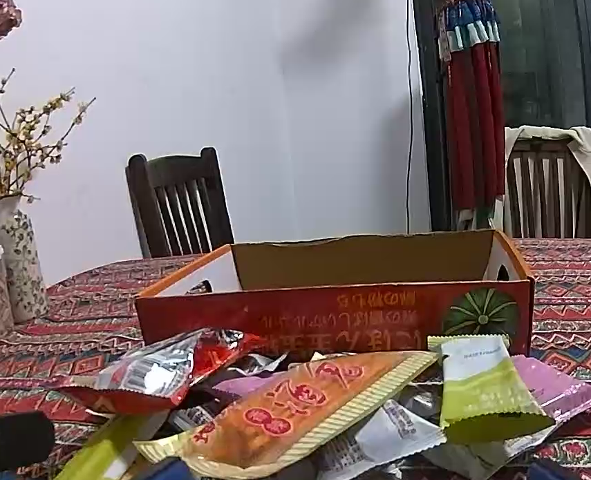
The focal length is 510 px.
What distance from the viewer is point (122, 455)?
0.27 meters

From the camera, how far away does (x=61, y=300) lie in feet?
2.63

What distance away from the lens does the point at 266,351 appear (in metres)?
0.40

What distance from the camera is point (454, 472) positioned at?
0.768 feet

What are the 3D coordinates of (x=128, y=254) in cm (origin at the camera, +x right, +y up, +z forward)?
(-39.2, -2.3, 116.4)

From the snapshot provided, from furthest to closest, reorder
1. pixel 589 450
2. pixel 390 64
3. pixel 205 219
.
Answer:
pixel 390 64 > pixel 205 219 > pixel 589 450

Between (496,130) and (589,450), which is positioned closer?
(589,450)

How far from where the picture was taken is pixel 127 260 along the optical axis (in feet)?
3.81

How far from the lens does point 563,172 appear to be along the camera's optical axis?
1.66 meters

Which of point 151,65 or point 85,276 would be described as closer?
point 85,276

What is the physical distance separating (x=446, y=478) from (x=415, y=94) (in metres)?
2.02

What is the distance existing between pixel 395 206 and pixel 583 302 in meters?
1.69

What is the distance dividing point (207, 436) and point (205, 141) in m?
1.40

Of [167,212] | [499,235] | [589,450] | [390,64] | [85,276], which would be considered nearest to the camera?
[589,450]

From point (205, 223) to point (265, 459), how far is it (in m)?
1.28

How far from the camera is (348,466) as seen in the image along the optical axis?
208mm

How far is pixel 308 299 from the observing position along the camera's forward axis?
1.258 feet

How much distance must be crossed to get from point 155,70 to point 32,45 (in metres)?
0.46

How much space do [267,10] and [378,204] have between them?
0.97 meters

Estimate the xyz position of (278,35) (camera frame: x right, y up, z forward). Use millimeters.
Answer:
(-96, 911, 2154)

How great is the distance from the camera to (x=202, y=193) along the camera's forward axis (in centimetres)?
146.5

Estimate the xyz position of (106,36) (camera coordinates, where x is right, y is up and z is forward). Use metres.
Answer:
(-0.451, 0.494, 1.096)

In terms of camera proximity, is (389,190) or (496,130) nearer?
(496,130)
